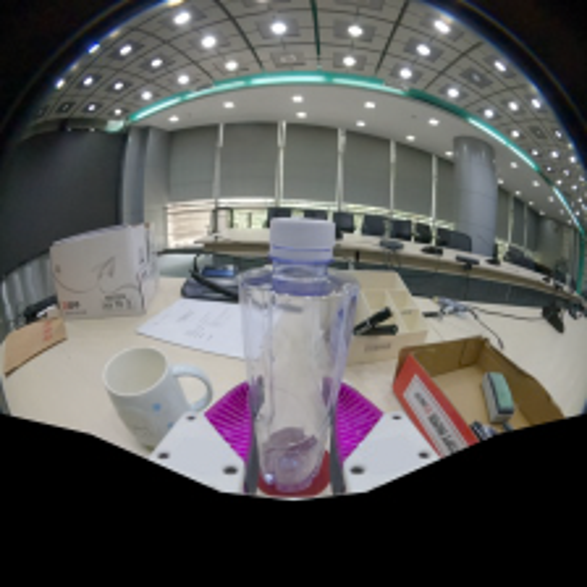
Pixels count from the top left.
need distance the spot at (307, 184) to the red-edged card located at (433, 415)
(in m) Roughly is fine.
5.11 metres
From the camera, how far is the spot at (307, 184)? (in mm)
4657 millimetres
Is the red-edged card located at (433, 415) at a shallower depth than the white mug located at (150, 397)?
no
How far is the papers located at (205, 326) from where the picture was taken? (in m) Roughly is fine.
0.46 metres
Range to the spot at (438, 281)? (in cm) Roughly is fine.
311 centimetres
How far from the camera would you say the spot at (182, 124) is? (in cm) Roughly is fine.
345 centimetres
